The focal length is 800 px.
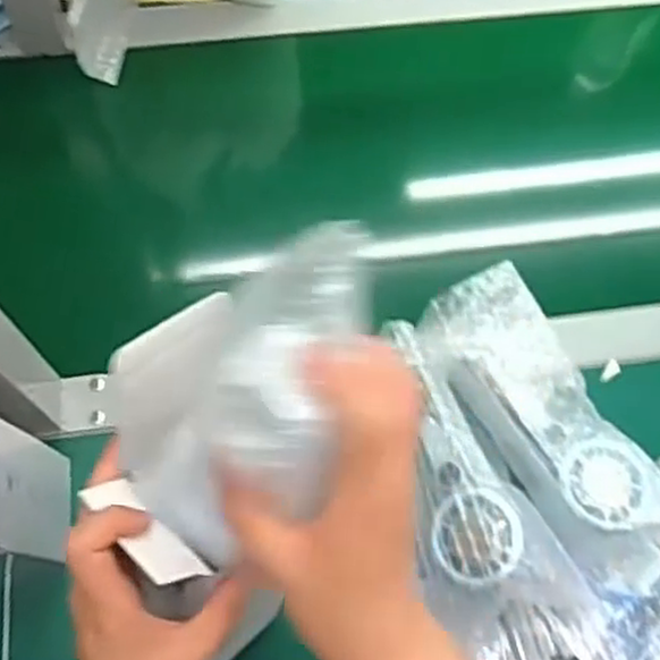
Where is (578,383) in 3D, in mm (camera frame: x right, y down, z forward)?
(166, 34, 548)

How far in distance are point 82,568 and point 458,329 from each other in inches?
11.80

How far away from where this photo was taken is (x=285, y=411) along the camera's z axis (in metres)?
0.314

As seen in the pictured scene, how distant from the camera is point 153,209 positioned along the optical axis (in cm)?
94.2

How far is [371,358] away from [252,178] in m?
0.661

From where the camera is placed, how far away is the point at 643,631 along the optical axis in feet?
1.763

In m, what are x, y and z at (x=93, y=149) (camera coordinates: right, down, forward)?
(-0.267, -0.205, 0.885)

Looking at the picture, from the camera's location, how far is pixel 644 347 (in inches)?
25.21

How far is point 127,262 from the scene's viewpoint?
3.163ft

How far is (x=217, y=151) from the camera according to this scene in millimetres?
921

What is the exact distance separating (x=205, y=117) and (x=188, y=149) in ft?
0.141

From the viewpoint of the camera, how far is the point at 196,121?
2.939 ft

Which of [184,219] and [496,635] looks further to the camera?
[184,219]

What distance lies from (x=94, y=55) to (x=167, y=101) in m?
0.193

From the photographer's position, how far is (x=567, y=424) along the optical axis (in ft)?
1.793

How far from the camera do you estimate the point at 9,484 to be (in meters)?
0.440

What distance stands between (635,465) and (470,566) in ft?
0.413

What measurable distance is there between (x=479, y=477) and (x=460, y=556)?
48 mm

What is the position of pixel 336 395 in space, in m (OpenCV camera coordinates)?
(0.002, 0.024, 0.315)
